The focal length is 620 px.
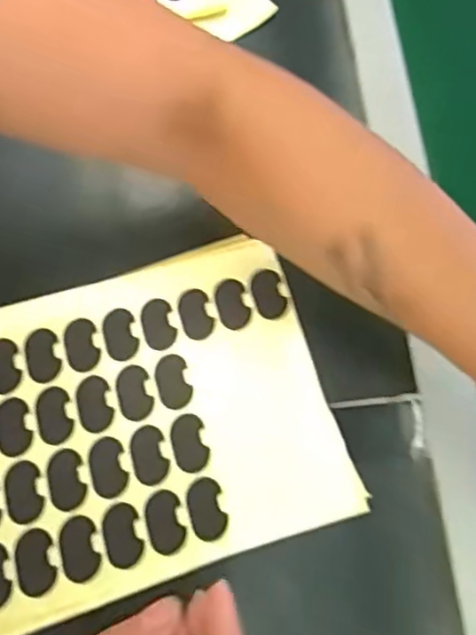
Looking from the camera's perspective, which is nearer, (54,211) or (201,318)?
(201,318)

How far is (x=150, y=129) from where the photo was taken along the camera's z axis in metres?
0.240

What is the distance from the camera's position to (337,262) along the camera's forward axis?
260 mm

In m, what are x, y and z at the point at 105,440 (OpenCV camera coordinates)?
(-0.071, 0.063, 0.343)

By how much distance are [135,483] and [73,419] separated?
0.047 meters

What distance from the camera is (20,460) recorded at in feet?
1.106

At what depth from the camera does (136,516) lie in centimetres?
33.9

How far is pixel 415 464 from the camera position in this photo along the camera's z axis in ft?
1.194

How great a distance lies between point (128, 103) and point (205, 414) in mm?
181

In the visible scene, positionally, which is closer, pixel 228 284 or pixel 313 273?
pixel 313 273

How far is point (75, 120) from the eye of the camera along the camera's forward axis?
0.235 m

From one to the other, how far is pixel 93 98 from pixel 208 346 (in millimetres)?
167

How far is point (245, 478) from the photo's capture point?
345 mm

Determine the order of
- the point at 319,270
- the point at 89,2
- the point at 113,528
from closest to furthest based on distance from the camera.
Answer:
the point at 89,2 → the point at 319,270 → the point at 113,528

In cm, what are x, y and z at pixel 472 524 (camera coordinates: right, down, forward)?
(11.9, 10.2, 35.5)

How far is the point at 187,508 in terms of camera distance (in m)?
0.341

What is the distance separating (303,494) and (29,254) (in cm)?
23.0

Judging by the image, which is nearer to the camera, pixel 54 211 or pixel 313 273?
pixel 313 273

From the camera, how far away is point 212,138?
241 mm

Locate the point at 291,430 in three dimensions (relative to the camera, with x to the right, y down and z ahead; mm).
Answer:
(27, 57, 351)

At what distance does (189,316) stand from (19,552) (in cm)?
14.5

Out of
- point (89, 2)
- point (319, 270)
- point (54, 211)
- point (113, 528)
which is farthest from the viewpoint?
point (54, 211)

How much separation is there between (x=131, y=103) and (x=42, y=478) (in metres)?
0.206
